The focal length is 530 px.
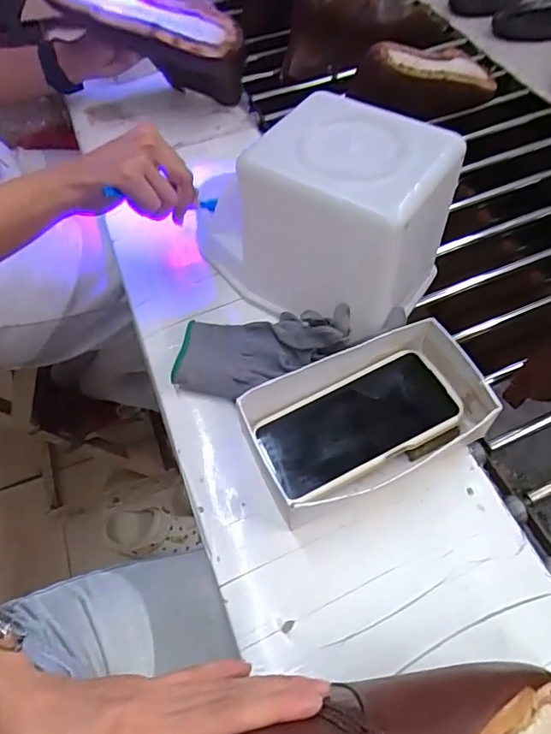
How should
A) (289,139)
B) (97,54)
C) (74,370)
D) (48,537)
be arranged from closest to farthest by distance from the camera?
(289,139) < (97,54) < (74,370) < (48,537)

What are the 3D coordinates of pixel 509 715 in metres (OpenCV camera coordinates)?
(0.120, 0.179, 0.273)

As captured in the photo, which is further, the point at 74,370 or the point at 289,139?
the point at 74,370

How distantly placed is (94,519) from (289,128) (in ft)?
3.424

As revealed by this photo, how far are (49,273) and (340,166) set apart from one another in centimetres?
40.7

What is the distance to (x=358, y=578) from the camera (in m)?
0.395

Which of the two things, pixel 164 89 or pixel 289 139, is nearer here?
pixel 289 139

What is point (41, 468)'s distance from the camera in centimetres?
133.6

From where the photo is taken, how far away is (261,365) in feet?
1.580

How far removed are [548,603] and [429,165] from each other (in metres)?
0.337

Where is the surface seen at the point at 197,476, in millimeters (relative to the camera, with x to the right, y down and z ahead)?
(-65, 92, 444)

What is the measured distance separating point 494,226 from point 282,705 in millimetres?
600

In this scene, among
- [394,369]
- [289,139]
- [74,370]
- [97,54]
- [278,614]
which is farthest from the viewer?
[74,370]

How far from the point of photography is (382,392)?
0.454 metres

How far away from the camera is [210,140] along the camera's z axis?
2.363ft

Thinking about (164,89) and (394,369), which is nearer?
(394,369)

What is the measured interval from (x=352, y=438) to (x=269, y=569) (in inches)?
4.76

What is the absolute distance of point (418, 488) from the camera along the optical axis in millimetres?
426

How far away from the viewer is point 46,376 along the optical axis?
0.955 m

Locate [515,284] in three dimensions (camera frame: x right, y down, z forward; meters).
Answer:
(0.286, -0.098, 0.633)

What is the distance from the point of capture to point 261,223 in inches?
18.43

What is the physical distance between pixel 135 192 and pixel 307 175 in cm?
15.4

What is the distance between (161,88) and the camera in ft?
2.667
